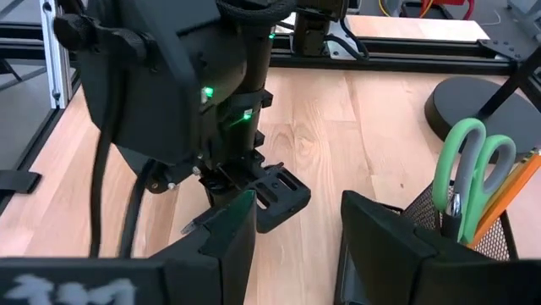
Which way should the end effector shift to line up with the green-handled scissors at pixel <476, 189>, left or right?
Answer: Right, no doubt.
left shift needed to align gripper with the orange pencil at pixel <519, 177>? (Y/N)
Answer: N.
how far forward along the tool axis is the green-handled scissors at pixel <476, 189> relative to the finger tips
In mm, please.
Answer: Approximately 88 mm.
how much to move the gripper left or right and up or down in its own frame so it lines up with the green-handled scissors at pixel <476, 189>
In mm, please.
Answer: Move the gripper 145 mm right and 42 mm down.
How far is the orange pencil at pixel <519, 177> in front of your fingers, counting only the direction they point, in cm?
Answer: 9.0 cm along the approach axis.
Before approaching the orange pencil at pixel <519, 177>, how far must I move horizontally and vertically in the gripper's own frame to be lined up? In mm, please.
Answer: The in-plane displacement from the gripper axis to the orange pencil at pixel <519, 177> amounts to 176 mm right and 33 mm down.
